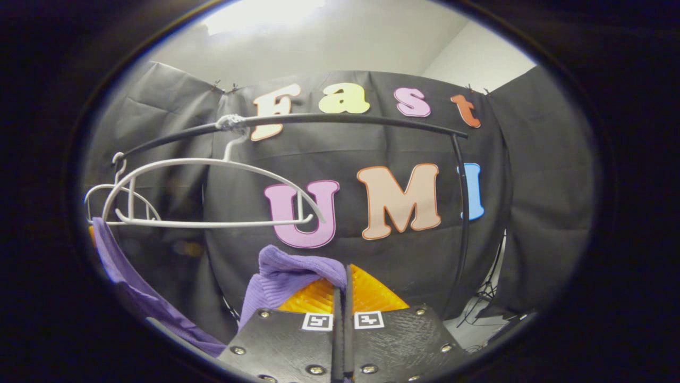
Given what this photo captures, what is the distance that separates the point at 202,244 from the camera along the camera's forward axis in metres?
0.535

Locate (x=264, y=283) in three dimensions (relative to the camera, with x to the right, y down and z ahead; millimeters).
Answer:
(-64, 84, 113)

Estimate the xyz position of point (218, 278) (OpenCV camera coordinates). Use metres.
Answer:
(-0.573, 0.436, 0.540)

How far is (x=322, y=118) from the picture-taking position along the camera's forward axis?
0.256 m

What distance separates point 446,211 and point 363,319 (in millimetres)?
736

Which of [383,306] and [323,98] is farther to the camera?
[323,98]

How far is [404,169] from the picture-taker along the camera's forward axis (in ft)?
2.121

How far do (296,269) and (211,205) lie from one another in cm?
72.3

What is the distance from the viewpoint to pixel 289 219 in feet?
2.027

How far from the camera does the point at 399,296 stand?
0.600 meters

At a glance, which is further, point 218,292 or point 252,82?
point 252,82

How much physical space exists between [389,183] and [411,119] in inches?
15.99

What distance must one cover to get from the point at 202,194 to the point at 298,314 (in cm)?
80.2

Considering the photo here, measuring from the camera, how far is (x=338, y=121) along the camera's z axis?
26.5 cm

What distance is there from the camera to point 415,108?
70.9 cm

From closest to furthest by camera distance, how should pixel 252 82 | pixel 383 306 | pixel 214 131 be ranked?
pixel 383 306, pixel 214 131, pixel 252 82

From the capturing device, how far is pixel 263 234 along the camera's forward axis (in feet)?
1.923

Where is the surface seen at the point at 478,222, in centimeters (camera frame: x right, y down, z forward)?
(67.8, 15.1, 62.7)

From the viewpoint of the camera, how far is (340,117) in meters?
0.261

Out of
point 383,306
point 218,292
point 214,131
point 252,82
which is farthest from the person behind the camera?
point 252,82

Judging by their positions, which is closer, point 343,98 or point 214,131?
point 214,131

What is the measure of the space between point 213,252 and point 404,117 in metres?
1.138

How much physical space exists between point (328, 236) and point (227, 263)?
47.3 cm
